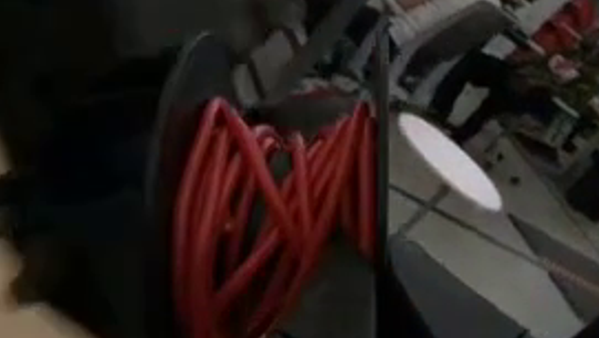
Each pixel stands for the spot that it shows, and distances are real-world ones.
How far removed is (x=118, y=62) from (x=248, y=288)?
0.419 feet

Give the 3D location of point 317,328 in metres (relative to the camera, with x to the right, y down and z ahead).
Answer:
(0.002, 0.016, 0.074)

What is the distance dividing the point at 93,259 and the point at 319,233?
11.8cm

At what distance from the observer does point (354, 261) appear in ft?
0.307

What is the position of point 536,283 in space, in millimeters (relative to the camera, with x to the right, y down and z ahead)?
(1307, 634, 3969)

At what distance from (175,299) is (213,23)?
0.388 ft

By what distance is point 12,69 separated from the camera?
23.8cm

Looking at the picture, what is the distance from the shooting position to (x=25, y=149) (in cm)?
23.3

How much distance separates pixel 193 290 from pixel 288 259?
1.6cm

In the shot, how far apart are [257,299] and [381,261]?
0.031 metres

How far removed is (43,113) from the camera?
0.760ft

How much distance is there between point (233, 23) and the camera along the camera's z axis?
0.724ft

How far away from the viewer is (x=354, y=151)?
0.117 metres

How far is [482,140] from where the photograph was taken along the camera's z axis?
5.021 meters

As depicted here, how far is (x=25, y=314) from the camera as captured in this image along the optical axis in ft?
1.641

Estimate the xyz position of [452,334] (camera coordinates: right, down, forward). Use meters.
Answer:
(0.015, 0.017, 0.073)

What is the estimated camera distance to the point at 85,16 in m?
0.232
